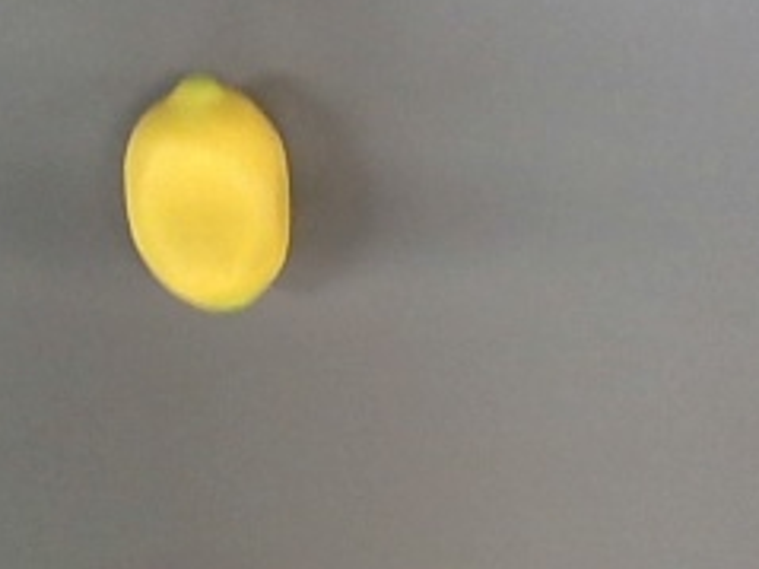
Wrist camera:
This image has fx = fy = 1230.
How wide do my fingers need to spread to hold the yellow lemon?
59 mm.
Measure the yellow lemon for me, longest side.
87 mm.
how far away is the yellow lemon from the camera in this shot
447 mm.
